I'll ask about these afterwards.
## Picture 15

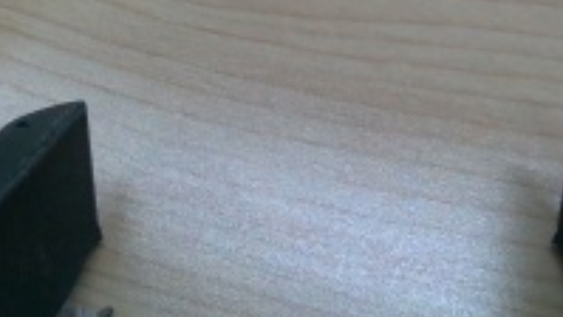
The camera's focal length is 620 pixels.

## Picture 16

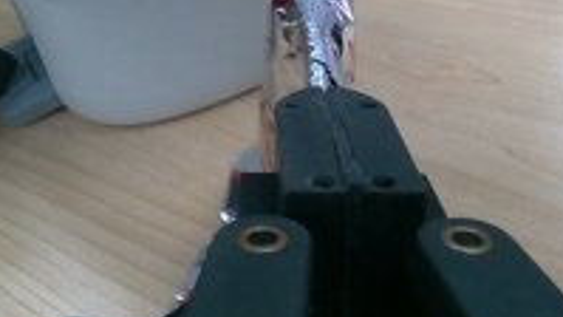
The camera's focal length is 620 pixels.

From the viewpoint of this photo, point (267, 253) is 7.0 cm away.
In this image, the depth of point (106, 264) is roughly 25.6 cm.
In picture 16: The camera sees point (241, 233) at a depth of 7.3 cm.
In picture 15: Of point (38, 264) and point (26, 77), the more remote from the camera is point (26, 77).
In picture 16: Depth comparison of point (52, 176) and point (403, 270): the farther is point (52, 176).
